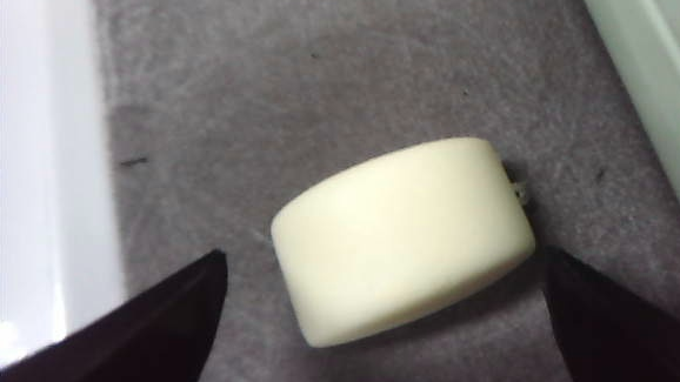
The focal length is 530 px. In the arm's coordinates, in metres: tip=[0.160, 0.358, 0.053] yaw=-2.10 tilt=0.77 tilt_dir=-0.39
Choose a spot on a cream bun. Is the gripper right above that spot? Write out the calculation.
Cream bun: at (406, 241)
Going straight down, the gripper lands at: (389, 266)
Gap right in the image ≈ 0.005 m
Gap up in the image ≈ 0.004 m
Image right, in the arm's axes = (cos(yaw), sin(yaw)) = (cos(-2.10), sin(-2.10)) = (-0.505, -0.863)
Image up, in the arm's axes = (-sin(yaw), cos(yaw)) = (0.863, -0.505)
Move = gap right * image right + gap up * image up = 0.005 * (-0.505, -0.863) + 0.004 * (0.863, -0.505) = (0.001, -0.006) m
Goal = tip + move = (0.160, 0.358) + (0.001, -0.006) = (0.161, 0.352) m
Distance to move = sqrt(0.001^2 + (-0.006)^2) = 0.006 m
Lined up (within 0.02 m)? 0.006 < 0.02, so yes
